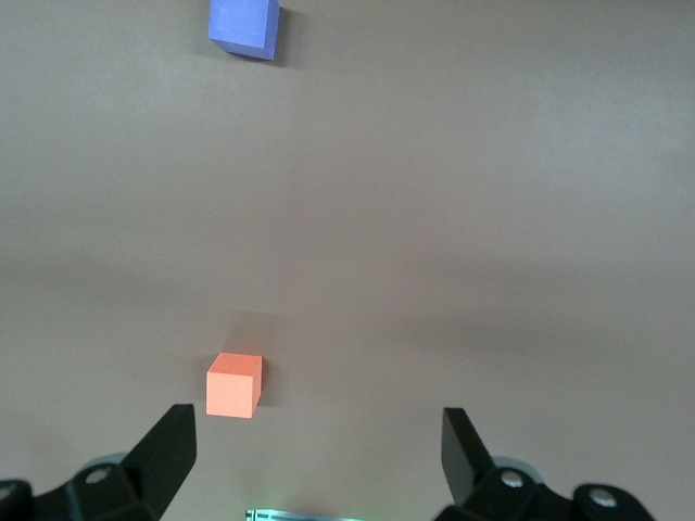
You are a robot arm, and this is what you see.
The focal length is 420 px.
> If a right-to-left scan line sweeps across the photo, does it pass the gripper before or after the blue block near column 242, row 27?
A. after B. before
B. before
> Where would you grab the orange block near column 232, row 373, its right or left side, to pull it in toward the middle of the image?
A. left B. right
B. right
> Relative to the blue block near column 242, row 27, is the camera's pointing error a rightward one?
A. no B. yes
B. yes
